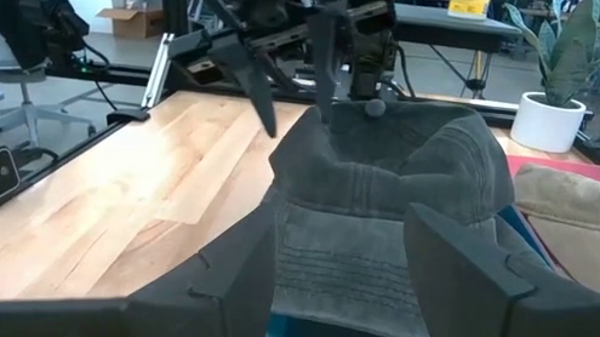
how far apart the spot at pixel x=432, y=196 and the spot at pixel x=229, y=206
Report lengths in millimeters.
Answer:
It comes to 239 millimeters.
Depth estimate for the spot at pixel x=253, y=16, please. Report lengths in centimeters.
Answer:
28.8 centimeters.
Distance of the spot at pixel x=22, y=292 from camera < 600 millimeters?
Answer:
yes
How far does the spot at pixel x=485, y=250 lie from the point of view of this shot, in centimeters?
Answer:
Around 7.6 centimeters.
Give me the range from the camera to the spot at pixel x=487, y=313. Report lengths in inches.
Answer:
Looks like 2.6 inches.
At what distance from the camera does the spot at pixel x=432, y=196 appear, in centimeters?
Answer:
The camera is 24.0 centimeters from the spot at pixel x=432, y=196.
